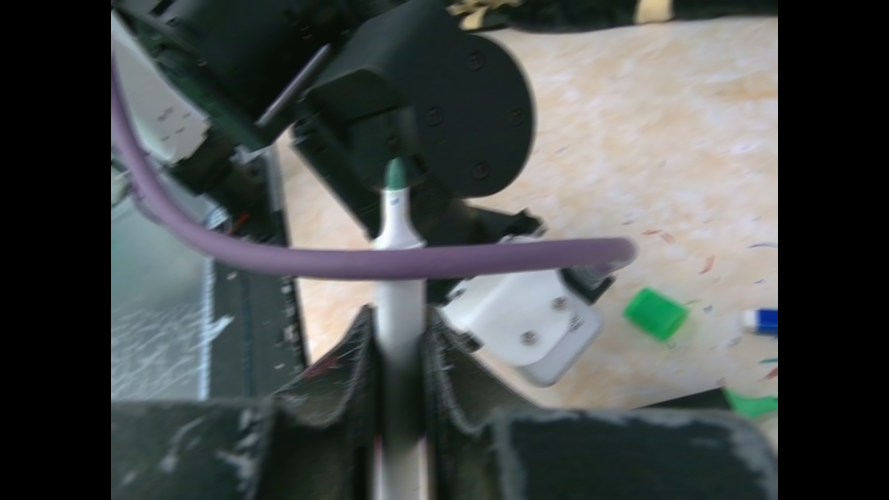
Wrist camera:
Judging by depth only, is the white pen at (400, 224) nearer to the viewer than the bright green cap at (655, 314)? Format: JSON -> {"value": true}
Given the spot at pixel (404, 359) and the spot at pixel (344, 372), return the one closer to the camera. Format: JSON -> {"value": "spot at pixel (344, 372)"}
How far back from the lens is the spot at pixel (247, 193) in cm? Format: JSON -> {"value_cm": 60.5}
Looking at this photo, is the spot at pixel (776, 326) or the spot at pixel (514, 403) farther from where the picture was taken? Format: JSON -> {"value": "spot at pixel (776, 326)"}
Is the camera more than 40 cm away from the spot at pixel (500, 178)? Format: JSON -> {"value": false}
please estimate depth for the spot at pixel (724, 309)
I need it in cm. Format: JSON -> {"value_cm": 30.0}
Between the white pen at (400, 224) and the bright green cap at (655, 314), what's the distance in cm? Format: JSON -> {"value_cm": 24.7}
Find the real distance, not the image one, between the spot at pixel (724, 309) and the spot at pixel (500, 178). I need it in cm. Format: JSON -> {"value_cm": 21.7}
